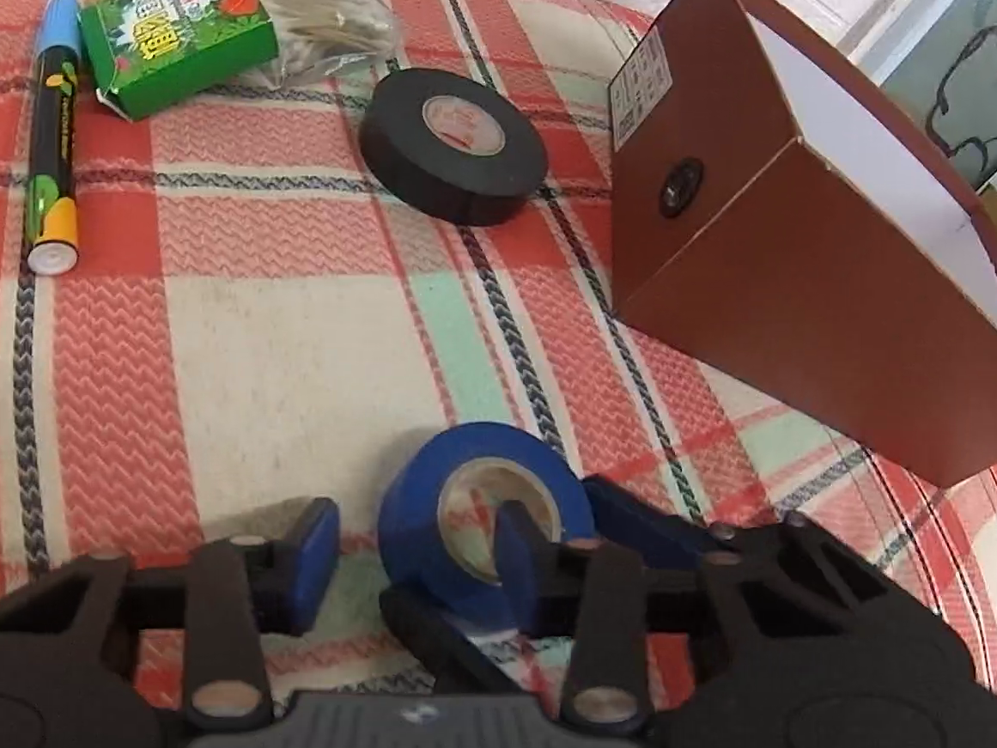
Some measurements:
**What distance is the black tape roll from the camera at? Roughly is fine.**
about 9 in

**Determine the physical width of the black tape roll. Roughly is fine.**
about 3 in

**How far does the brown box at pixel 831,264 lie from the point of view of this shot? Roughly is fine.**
about 7 in

